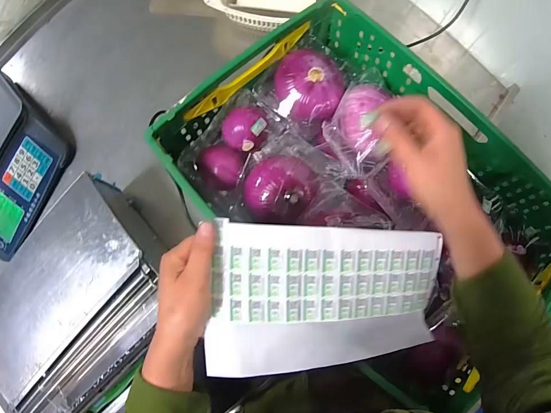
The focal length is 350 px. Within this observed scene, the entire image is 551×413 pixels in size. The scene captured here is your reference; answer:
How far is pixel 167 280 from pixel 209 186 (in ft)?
0.770

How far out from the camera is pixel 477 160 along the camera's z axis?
53.3 centimetres

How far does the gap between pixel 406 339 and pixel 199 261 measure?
0.268 m

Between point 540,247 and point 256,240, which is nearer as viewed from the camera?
point 256,240

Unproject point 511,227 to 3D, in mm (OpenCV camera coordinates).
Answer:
(394, 51, 495)

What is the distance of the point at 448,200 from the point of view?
30.3 centimetres

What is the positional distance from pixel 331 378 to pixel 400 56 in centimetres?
53.5

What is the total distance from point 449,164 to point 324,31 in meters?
0.418

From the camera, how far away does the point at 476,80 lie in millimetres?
727

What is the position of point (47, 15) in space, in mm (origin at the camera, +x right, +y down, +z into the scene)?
(-691, -484, 733)

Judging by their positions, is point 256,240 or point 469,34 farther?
point 469,34

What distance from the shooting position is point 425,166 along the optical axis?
0.303 meters

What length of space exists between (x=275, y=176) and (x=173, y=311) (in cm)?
25.0

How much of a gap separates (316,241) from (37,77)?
83.0 cm

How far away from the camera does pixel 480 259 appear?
0.305 m

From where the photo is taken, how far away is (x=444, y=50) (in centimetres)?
73.7

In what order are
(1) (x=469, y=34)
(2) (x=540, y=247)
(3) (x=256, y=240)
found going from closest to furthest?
1. (3) (x=256, y=240)
2. (2) (x=540, y=247)
3. (1) (x=469, y=34)

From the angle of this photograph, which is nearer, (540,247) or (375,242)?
(375,242)

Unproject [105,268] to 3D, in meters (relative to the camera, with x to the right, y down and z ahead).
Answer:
(-0.264, 0.103, 0.489)

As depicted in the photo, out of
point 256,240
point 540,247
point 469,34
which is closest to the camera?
point 256,240

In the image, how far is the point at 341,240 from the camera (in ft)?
1.245

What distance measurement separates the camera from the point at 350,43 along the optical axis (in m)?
0.587

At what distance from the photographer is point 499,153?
478 mm
